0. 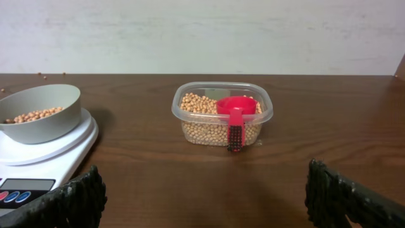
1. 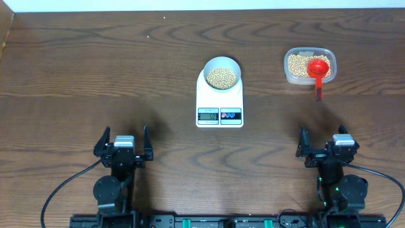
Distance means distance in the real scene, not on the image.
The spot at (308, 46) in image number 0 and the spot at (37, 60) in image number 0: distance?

~30.3 in

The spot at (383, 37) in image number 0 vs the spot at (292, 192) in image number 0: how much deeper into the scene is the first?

~10.6 in

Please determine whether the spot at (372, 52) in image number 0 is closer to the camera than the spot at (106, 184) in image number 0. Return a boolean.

False

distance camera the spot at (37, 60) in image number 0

~23.2 in

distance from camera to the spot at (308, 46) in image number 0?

~21.9 in

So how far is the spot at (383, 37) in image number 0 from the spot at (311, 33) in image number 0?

~7.7 in

